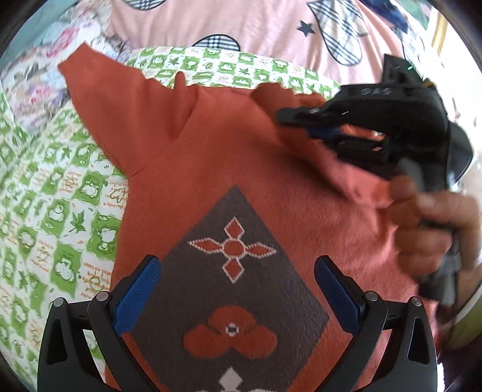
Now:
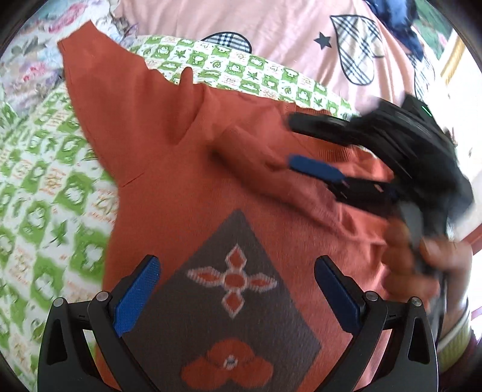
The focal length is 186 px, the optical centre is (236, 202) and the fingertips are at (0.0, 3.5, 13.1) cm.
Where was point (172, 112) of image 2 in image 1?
[170, 113]
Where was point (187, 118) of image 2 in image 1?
[184, 116]
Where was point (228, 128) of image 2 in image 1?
[223, 121]
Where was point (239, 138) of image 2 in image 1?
[234, 129]
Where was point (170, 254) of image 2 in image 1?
[172, 229]
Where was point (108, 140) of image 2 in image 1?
[116, 143]
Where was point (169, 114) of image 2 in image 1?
[167, 115]
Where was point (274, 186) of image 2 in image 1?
[268, 162]
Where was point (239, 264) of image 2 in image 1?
[236, 234]
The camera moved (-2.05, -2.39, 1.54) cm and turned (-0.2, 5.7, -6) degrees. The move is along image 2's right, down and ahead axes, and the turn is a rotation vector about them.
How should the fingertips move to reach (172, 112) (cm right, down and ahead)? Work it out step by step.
Match in image 1: (170, 113)
Lens distortion: too large to triangulate
Depth ≈ 18.6 cm
Right of the camera ≈ -7.3 cm
Down from the camera ≈ -10.3 cm
Offset = (right, down, depth) - fingertips = (-7.3, -10.3, 18.6) - (0.0, 3.5, 13.1) = (-7.3, -13.8, 5.5) cm
If I closed now, would that point be between the fingertips? no
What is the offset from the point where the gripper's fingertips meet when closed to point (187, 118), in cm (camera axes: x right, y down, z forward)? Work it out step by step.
Match in image 1: (184, 116)
Lens distortion: too large to triangulate
Depth ≈ 18.6 cm
Right of the camera ≈ -5.4 cm
Down from the camera ≈ -9.3 cm
Offset = (right, down, depth) - fingertips = (-5.4, -9.3, 18.6) - (0.0, 3.5, 13.1) = (-5.4, -12.8, 5.5) cm
If I closed now, would that point be between the fingertips? no
